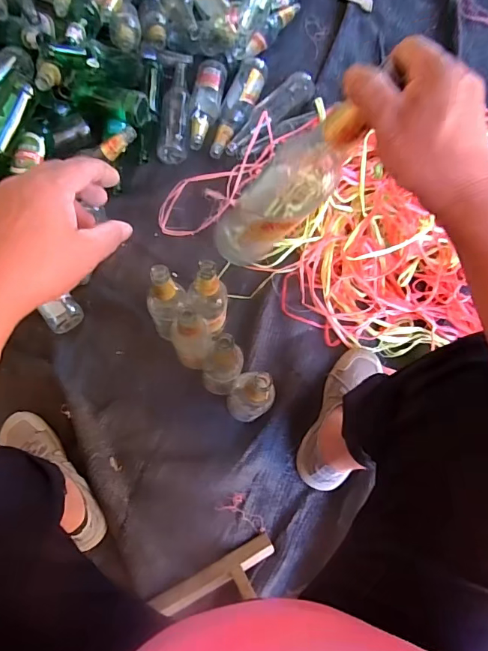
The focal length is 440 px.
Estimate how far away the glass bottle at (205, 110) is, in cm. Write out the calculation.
Edge pixels: (213, 59), (195, 150)
Physical size ≈ 20.7 cm
Apparent size = √((213 − 195)² + (150 − 59)²) = 93 px
Depth = focal length × physical size ÷ apparent size = 440 × 20.7 ÷ 93 = 97.9 cm
